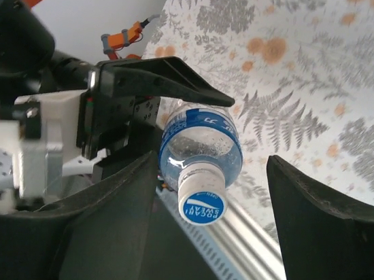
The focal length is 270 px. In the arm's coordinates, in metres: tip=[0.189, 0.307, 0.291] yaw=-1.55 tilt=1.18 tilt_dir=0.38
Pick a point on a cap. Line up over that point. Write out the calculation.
Cap: pixel (201, 200)
Spot straight below the gripper: (351, 167)
Offset right in the image ≈ -0.011 m
Offset up in the image ≈ -0.023 m
Image right, in the arm's axes = (cos(yaw), sin(yaw)) = (cos(-1.55), sin(-1.55)) = (0.021, -1.000)
Image up, in the arm's axes = (-sin(yaw), cos(yaw)) = (1.000, 0.021)
Move = offset right * image right + offset up * image up = -0.011 * (0.021, -1.000) + (-0.023) * (1.000, 0.021) = (-0.023, 0.011) m
Target = tip + move = (0.189, 0.307) + (-0.023, 0.011) = (0.166, 0.318) m
Distance to move = sqrt((-0.023)^2 + 0.011^2) = 0.025 m
Already lined up (within 0.02 m)? 0.025 >= 0.02, so no
